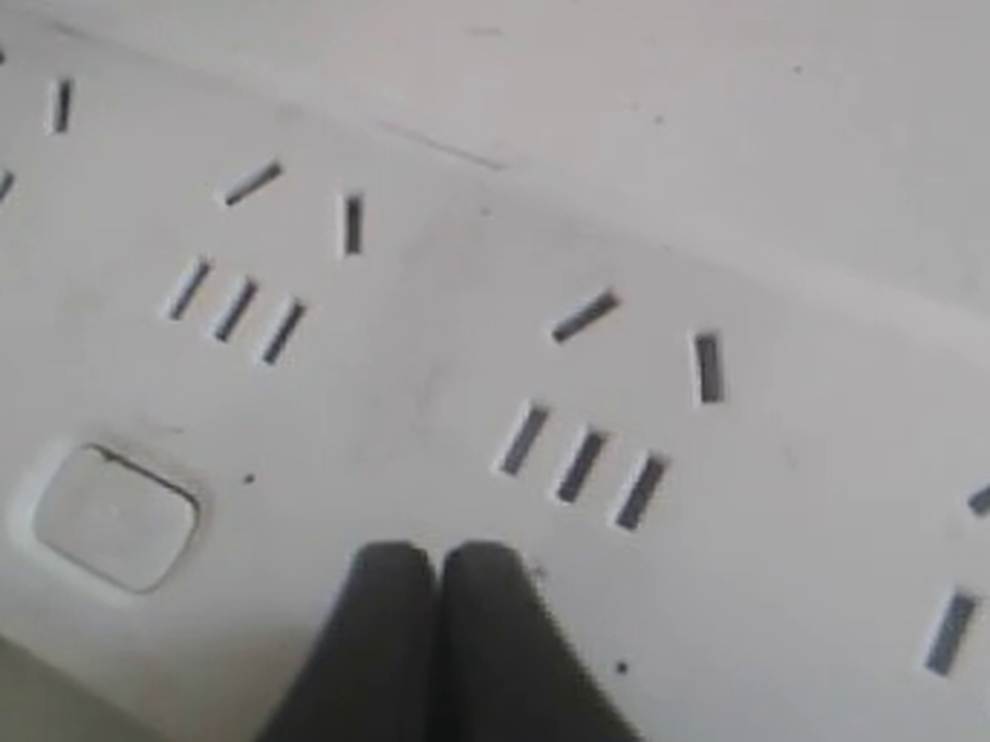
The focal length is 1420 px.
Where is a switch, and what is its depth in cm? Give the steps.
Pixel: (108, 518)
Edge pixels: (89, 572), (141, 469)
Size in pixels = sqrt((141 - 89)^2 + (572 - 469)^2) = 115 px
Physical size: about 1.0 cm
Distance = focal length * physical size / size in pixels = 1420 * 1.0 / 115 = 12.3 cm
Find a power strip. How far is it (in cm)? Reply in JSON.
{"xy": [102, 333], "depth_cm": 13.8}
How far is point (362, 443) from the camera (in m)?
0.129
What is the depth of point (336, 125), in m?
0.143
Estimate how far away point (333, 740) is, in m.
0.089
